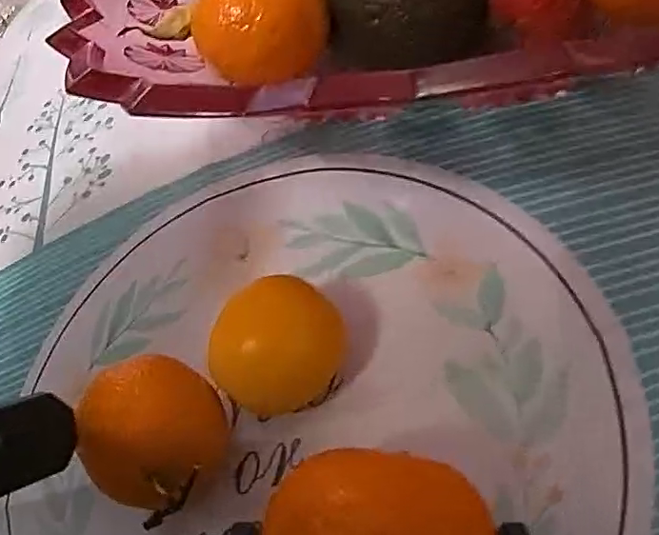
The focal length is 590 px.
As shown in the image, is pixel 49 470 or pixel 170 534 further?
pixel 170 534

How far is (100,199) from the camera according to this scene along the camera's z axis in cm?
23.2

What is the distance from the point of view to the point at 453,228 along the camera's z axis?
0.546 ft

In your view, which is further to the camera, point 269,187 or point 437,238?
point 269,187

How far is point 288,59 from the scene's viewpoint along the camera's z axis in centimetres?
15.9

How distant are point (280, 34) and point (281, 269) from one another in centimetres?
7.1

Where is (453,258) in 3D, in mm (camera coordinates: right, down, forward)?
(35, -3, 161)

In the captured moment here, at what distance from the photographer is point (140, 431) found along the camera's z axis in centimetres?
13.0

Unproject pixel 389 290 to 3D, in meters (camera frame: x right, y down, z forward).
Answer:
(0.017, 0.006, 0.162)

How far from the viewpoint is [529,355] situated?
0.454ft

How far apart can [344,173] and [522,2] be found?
80mm

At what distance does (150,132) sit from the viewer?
244 mm

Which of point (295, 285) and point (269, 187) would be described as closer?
point (295, 285)

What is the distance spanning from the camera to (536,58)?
9.5cm

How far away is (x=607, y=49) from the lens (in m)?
0.093

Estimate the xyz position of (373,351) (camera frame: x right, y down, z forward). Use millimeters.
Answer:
(12, 22, 153)

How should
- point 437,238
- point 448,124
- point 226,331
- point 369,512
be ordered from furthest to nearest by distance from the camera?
point 448,124
point 437,238
point 226,331
point 369,512

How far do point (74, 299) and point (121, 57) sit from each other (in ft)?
0.301

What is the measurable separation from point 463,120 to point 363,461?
0.127 m

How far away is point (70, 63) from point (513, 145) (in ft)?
0.461

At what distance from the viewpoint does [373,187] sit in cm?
18.4

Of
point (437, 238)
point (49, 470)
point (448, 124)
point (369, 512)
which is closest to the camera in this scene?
point (369, 512)

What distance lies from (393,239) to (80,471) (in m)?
0.121
